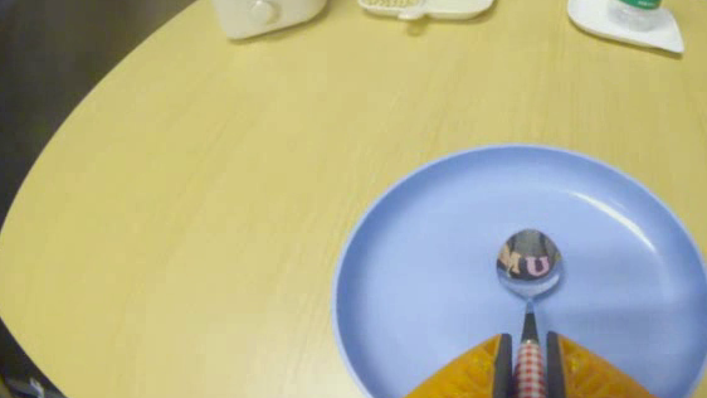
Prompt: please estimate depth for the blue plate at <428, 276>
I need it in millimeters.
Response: 228 mm

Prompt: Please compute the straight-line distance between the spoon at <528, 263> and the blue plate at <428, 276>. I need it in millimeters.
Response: 58 mm

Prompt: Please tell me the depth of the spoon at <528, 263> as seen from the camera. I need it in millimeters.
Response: 198 mm

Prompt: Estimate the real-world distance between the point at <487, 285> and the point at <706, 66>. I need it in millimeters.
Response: 387 mm

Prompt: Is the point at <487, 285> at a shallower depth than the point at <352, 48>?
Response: Yes

